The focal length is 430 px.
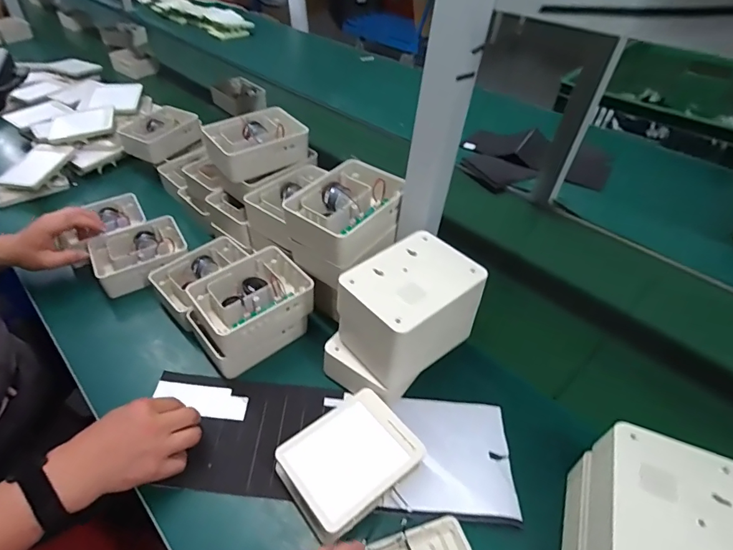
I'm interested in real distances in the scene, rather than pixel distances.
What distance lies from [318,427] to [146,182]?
0.74 m

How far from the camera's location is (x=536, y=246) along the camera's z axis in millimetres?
947

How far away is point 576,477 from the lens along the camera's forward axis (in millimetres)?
477

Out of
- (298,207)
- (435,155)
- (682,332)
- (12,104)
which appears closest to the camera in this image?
(435,155)

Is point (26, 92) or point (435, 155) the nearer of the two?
point (435, 155)

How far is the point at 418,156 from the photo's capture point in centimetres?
48.9

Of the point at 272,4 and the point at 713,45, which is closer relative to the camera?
the point at 713,45

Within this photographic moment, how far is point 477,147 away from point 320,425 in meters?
0.79

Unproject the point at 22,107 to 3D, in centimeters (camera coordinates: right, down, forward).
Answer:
(-88.4, -43.0, 101.4)

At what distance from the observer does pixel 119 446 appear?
1.326 ft

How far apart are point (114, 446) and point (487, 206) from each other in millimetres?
843

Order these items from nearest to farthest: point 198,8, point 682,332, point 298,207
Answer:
point 298,207 → point 682,332 → point 198,8

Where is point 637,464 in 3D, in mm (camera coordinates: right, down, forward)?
(235, 166, 408)

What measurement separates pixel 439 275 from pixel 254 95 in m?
0.93

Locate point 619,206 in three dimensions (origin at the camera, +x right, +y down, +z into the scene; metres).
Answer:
(0.517, -0.143, 0.962)

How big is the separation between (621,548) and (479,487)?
0.14 m

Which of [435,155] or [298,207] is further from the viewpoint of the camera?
[298,207]

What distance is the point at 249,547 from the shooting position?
42.7cm

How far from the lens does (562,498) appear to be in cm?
49.1

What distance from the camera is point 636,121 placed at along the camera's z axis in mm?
1436

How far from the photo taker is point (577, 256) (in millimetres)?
892

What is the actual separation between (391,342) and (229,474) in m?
0.24

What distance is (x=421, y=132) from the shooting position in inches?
18.58
